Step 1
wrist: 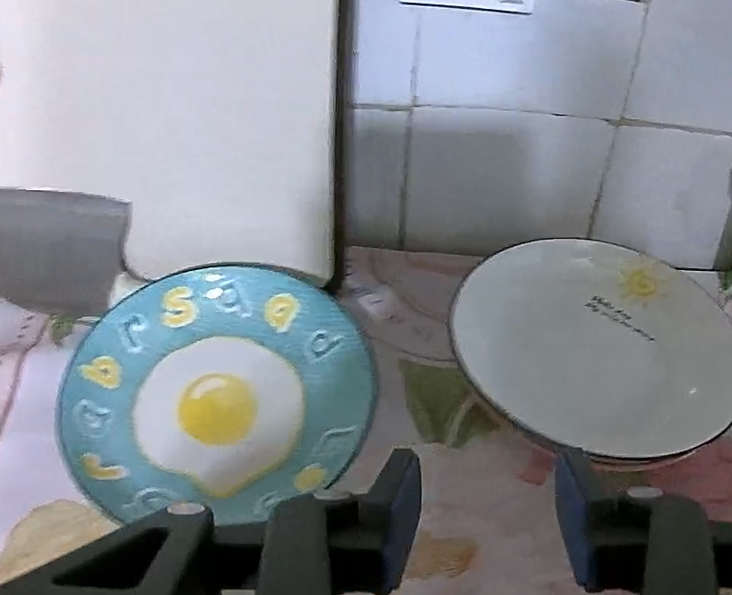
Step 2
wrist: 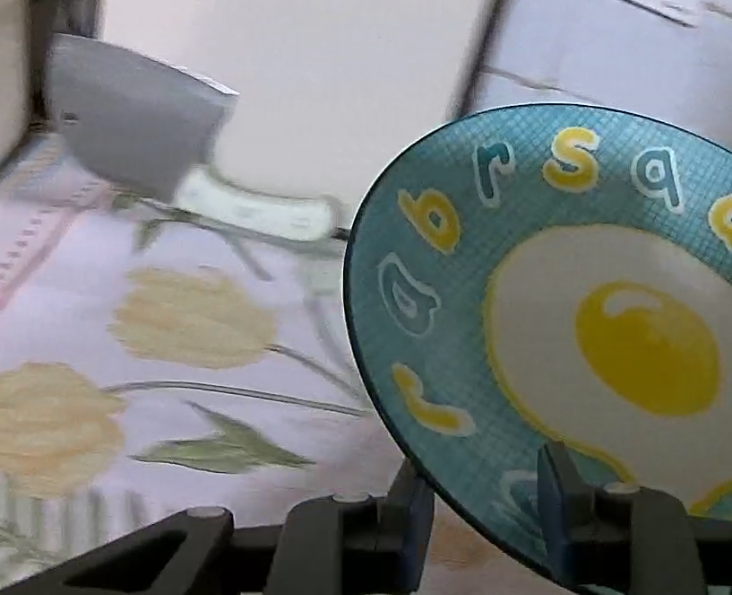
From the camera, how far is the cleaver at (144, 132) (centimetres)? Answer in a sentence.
From the lens, the cleaver at (144, 132) is about 44.5 cm away.
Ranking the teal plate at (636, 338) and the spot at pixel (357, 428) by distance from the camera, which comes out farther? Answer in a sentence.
Between the teal plate at (636, 338) and the spot at pixel (357, 428), the one lying at greater depth is the spot at pixel (357, 428).
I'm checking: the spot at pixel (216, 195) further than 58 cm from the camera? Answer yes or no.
No
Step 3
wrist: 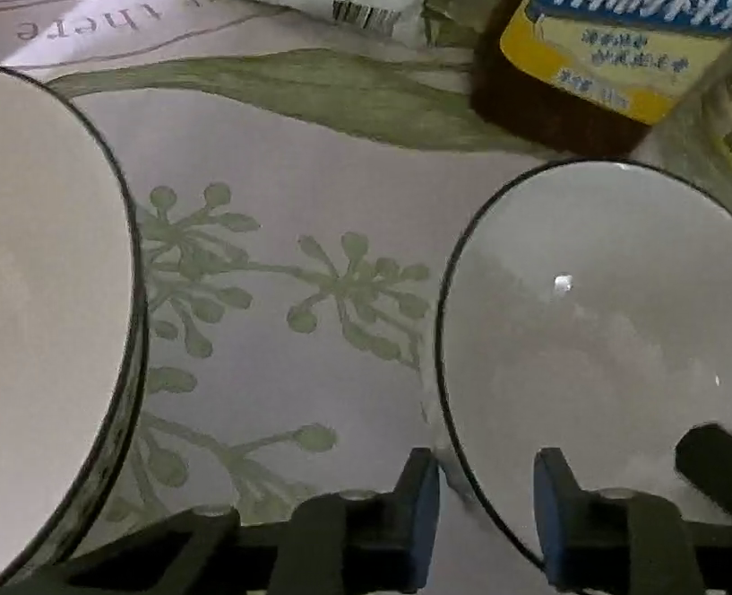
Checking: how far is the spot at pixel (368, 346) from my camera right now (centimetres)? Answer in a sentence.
From the lens, the spot at pixel (368, 346) is about 20.1 cm away.
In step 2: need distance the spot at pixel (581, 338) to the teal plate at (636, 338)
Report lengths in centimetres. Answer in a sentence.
The distance from the spot at pixel (581, 338) to the teal plate at (636, 338) is 1.9 cm.
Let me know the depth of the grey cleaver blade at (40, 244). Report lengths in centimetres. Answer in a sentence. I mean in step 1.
The estimated depth of the grey cleaver blade at (40, 244) from the camera is 45.6 cm.
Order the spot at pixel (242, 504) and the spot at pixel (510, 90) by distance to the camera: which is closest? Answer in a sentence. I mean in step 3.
Of the two, the spot at pixel (242, 504) and the spot at pixel (510, 90), the one nearest the camera is the spot at pixel (242, 504).
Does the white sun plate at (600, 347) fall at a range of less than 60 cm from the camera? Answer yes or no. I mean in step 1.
Yes
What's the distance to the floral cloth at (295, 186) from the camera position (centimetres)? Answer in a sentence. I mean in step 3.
The floral cloth at (295, 186) has a depth from the camera of 21.9 cm.
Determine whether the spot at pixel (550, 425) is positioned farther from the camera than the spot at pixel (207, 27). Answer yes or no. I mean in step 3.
No
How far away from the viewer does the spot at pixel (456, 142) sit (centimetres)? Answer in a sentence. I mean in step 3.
Seen from the camera, the spot at pixel (456, 142) lies at a depth of 24.5 cm.
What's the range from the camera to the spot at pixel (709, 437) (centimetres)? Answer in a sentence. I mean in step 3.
From the lens, the spot at pixel (709, 437) is about 16.4 cm away.
